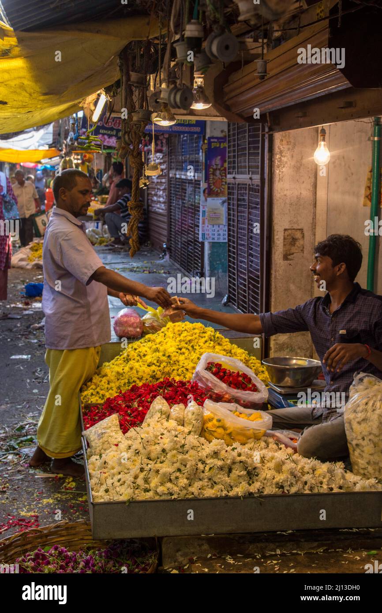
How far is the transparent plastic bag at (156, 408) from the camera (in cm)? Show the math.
Endpoints: (160, 396), (146, 423)
Physical span: about 18.4 cm
Span in the image = sqrt((160 - 146)^2 + (423 - 396)^2) = 30 px
Focal length: about 610 px
Distance = focal length * physical span / span in the image = 610 * 18.4 / 30 = 374.1 cm
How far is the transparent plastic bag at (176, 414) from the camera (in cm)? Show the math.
Endpoints: (179, 403), (179, 425)
Physical span: about 12.8 cm
Span in the image = 425 - 403 = 22 px
Distance = focal length * physical span / span in the image = 610 * 12.8 / 22 = 354.9 cm
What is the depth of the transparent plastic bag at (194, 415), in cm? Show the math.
Endpoints: (193, 396), (190, 431)
Physical span: about 20.0 cm
Span in the image = sqrt((193 - 190)^2 + (431 - 396)^2) = 35 px
Distance = focal length * physical span / span in the image = 610 * 20.0 / 35 = 348.6 cm
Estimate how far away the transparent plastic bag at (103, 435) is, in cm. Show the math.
Endpoints: (88, 451), (122, 432)
Physical span: about 23.5 cm
Span in the image = sqrt((122 - 88)^2 + (451 - 432)^2) = 39 px
Distance = focal length * physical span / span in the image = 610 * 23.5 / 39 = 367.6 cm
